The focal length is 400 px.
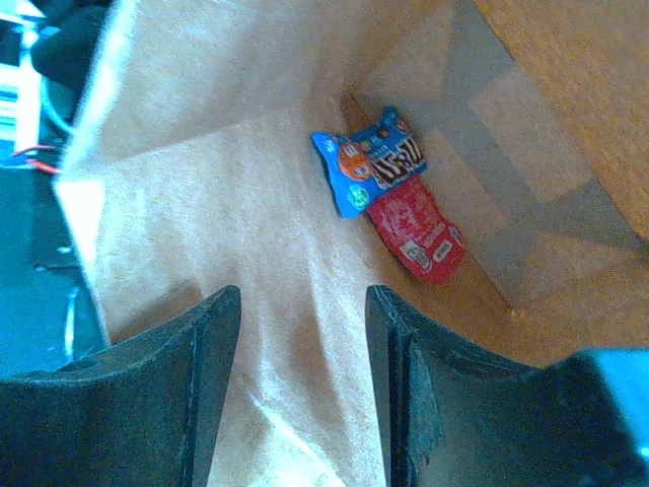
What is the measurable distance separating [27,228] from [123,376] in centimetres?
19.1

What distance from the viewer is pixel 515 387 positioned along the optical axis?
0.043 meters

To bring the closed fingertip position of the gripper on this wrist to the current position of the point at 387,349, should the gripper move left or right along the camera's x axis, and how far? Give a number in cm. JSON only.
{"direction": "right", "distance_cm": 2.5}

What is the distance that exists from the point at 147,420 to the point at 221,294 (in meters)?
0.065

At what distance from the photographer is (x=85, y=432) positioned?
52 millimetres

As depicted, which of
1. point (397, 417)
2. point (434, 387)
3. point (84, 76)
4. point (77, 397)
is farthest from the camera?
point (84, 76)

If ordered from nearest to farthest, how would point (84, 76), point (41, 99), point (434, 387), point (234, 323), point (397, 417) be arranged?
1. point (434, 387)
2. point (397, 417)
3. point (234, 323)
4. point (84, 76)
5. point (41, 99)

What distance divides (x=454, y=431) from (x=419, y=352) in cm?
2.4

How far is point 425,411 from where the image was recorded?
0.074 meters

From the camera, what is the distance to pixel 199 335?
0.095m

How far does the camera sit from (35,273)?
201 mm

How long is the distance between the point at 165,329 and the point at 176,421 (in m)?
0.025

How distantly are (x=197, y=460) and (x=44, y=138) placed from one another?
211 mm

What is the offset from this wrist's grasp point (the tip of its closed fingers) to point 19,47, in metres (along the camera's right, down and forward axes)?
(-0.168, -0.132, 0.078)

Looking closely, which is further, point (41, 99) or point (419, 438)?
point (41, 99)

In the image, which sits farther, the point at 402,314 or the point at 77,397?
the point at 402,314

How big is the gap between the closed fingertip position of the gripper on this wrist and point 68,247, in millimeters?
145

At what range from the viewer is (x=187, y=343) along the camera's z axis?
8.8 cm

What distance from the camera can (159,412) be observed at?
70mm

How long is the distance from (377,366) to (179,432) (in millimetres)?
64

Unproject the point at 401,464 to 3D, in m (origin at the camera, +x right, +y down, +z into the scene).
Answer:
(0.018, 0.051, 0.094)

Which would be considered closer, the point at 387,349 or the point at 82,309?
the point at 387,349

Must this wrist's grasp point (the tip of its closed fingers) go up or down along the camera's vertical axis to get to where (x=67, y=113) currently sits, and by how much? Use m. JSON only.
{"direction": "up", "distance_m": 0.090}

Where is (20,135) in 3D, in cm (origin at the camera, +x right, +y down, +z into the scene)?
(-16.6, -6.1, 21.4)

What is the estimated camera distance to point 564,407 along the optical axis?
1.54 inches

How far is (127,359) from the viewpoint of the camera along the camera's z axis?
0.253 ft

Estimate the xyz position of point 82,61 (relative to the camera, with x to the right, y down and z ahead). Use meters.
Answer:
(-0.105, -0.080, 0.170)
